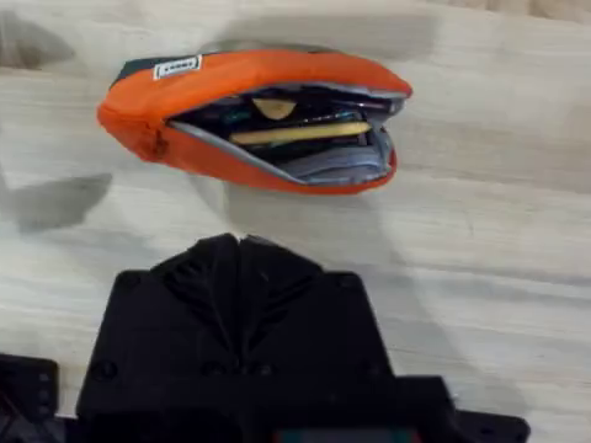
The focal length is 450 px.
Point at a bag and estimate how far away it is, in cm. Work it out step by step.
Pixel: (257, 117)
Edges: (102, 102), (383, 128)
Size in pixels = sqrt((383 - 102)**2 + (128 - 102)**2) = 282 px
True size ~ 21.4 cm
Distance from the camera = focal length * true size / size in pixels = 450 * 21.4 / 282 = 34.1 cm
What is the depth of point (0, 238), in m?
0.429
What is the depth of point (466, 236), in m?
0.417
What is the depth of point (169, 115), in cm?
29.6
